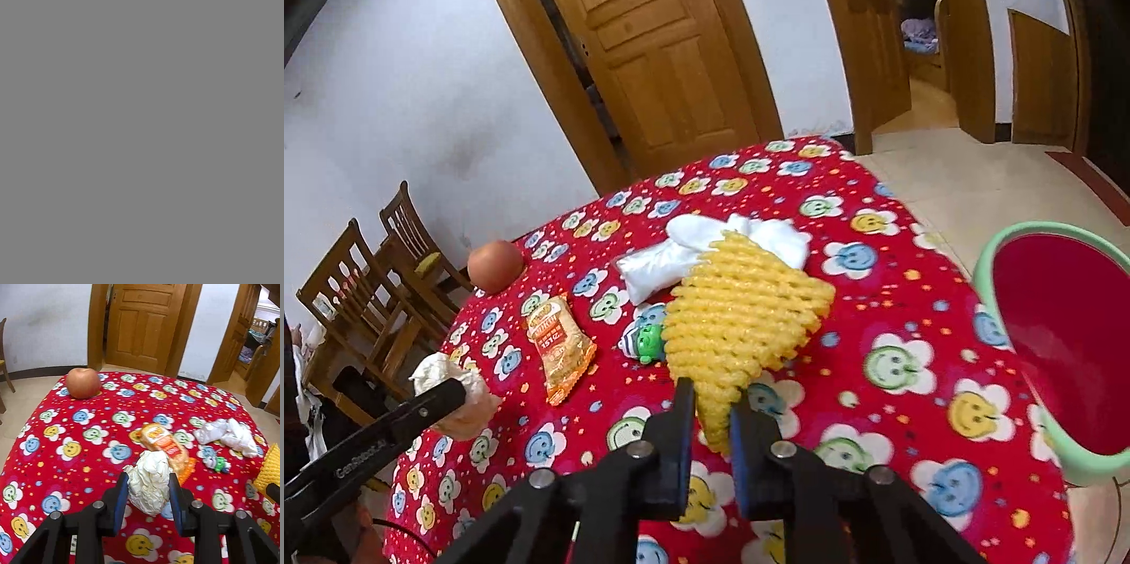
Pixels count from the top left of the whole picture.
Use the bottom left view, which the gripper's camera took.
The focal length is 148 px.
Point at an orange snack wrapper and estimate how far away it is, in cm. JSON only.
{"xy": [166, 446], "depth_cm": 20.4}
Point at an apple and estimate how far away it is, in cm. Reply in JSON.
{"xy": [83, 382], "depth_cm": 25.3}
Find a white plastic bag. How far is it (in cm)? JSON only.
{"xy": [226, 436], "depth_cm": 23.8}
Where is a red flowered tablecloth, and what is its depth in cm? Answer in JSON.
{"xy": [80, 472], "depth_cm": 17.5}
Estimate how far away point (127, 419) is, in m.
0.26
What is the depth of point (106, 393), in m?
0.30
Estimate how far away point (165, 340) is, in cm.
134.7
